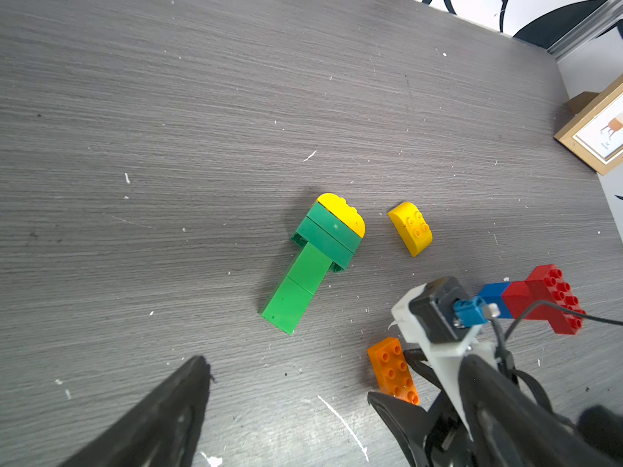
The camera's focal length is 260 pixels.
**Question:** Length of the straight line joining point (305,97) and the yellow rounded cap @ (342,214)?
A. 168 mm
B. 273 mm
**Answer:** A

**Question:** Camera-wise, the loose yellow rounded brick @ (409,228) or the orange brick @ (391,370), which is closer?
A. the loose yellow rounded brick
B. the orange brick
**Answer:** B

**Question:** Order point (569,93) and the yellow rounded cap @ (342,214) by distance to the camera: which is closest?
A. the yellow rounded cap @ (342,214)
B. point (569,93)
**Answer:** A

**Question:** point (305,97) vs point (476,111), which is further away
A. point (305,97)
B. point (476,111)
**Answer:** B

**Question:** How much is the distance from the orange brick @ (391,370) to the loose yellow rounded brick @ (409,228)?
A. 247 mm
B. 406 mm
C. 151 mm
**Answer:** C

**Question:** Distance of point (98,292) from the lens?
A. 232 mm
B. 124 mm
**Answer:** A

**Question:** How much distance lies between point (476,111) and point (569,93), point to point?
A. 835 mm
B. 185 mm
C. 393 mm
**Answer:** C

